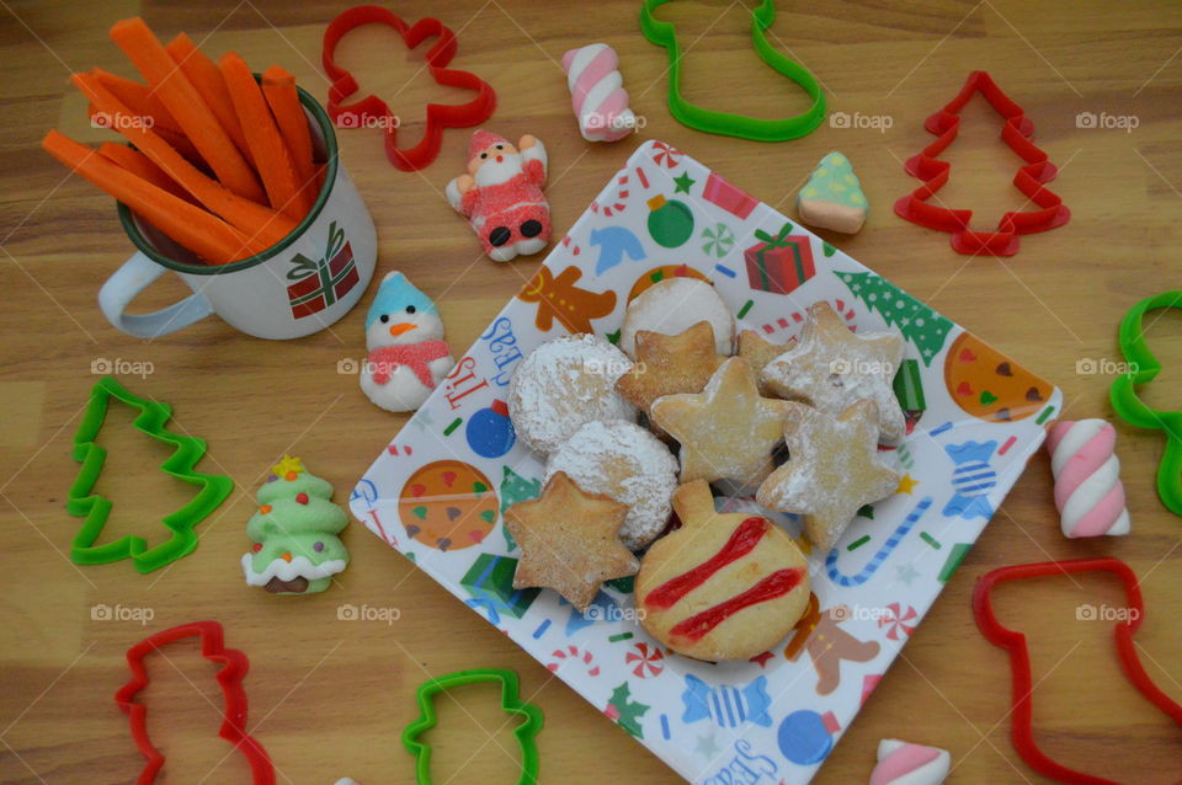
(1) Depth reading at the round cookie with red stripes at 720,582? Round it. Tell me briefly.
Solution: Maybe 23 inches.
(2) For the log: distance between the white enamel mug at 264,277 and point 356,441? Round it. Tell me briefly.
Solution: Around 3 inches.
(3) I want to know how far the orange carrot stick at 154,204 is from the camera. Round it. Tell me briefly.
Solution: 24 inches.
(4) Checking: how far is the green christmas tree cookie cutter at 171,465 from my camera right now? Round it. Answer in a sentence.
Solution: The depth is 26 inches.
(5) Check whether the distance from the camera to the white enamel mug is below 40 inches.
Solution: yes
(6) Measure how far the green christmas tree cookie cutter at 171,465 and the orange carrot stick at 154,204 are from each other. Round it. Tell me briefly.
Solution: Roughly 5 inches in a straight line.
(7) In three-dimensional space, how far apart are point 862,54 and the round cookie with red stripes at 720,582? Round it. Tell me briefly.
Solution: approx 10 inches
